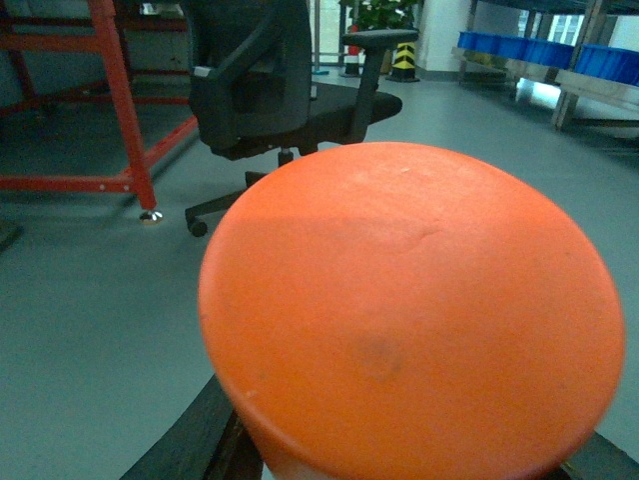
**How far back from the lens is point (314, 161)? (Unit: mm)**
The depth is 74 mm.

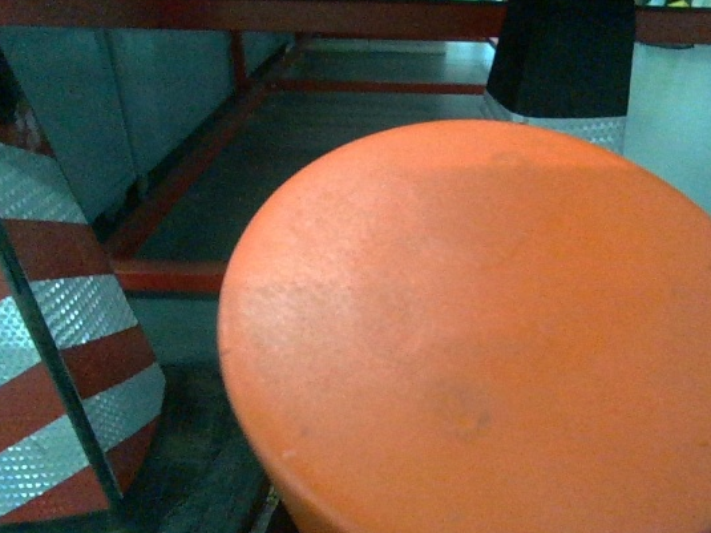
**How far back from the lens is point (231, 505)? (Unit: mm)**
The depth is 71 mm.

